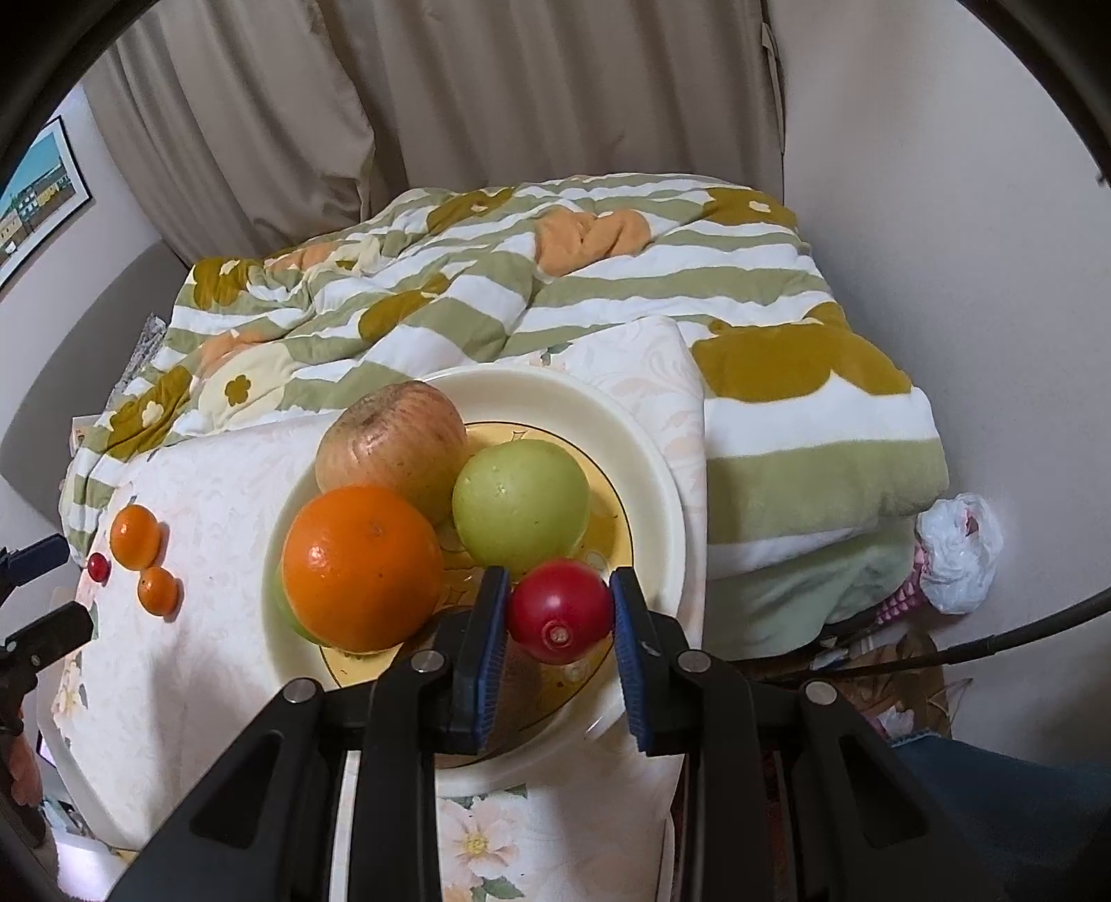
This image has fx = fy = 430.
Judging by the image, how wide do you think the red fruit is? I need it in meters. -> 0.027
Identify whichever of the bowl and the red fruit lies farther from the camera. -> bowl
